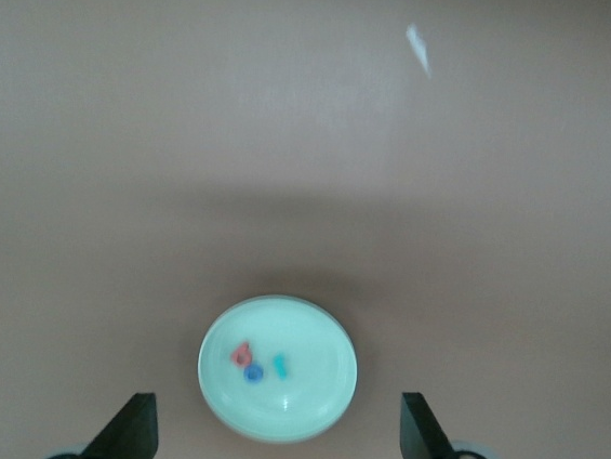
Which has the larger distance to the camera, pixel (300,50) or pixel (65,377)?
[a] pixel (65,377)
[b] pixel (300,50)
[a] pixel (65,377)

